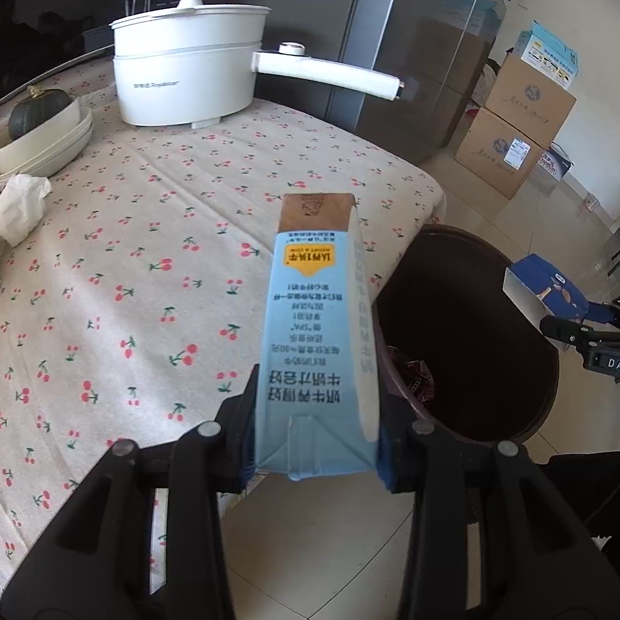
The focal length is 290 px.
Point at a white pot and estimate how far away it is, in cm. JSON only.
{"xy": [188, 63], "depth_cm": 23.9}
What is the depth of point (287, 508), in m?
0.369
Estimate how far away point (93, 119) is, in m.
0.314
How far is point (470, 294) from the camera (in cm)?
37.7
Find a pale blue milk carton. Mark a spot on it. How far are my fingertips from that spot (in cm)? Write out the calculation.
Where the fingertips would meet: at (314, 376), depth ≈ 13.1 cm
Pale blue milk carton: at (317, 408), depth ≈ 8.5 cm
Ahead = object depth - fingertip depth = 8.5 - 13.1 = -4.6 cm
Right of the fingertips ≈ 0.1 cm
Down from the fingertips ≈ -0.2 cm
Distance = sqrt(ahead^2 + right^2 + down^2) = sqrt((-4.6)^2 + 0.1^2 + (-0.2)^2) = 4.6 cm
